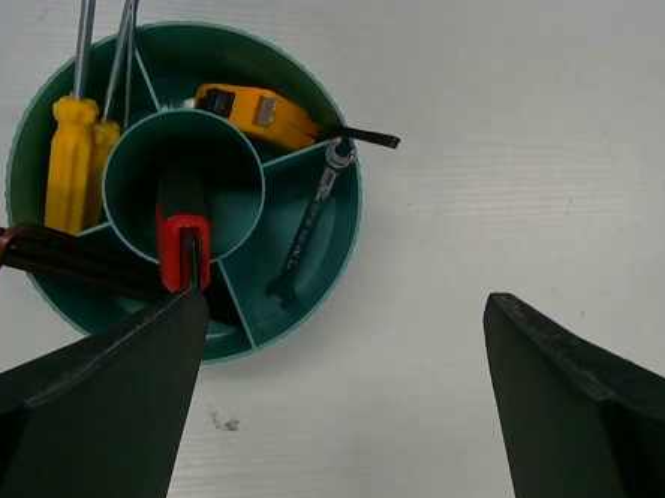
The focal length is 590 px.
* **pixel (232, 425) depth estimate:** 34.8 cm
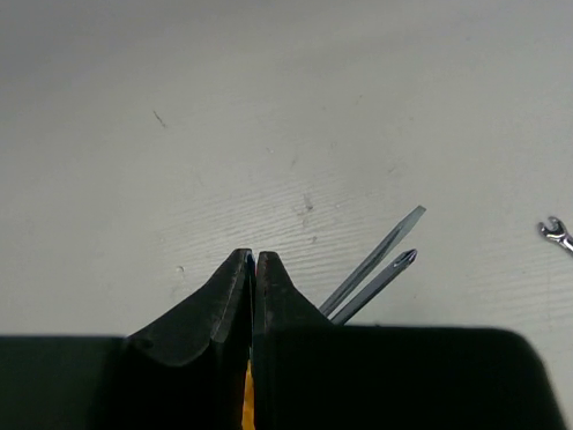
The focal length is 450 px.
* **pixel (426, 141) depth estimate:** 30.4 cm
